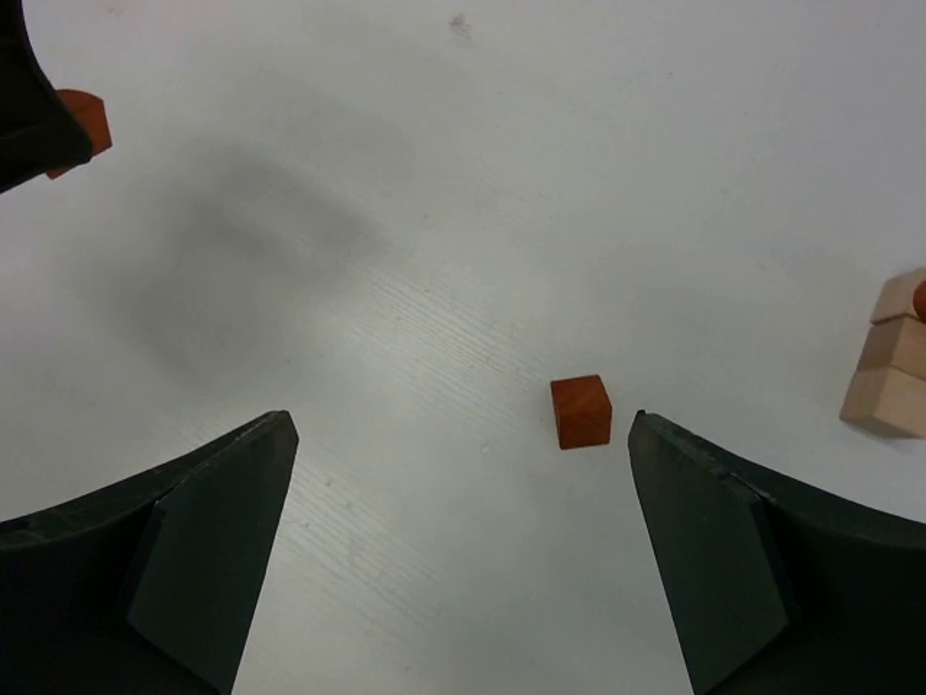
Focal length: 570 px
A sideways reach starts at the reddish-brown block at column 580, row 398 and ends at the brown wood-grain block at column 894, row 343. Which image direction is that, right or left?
right
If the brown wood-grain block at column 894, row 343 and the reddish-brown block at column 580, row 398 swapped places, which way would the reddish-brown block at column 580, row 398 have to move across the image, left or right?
right
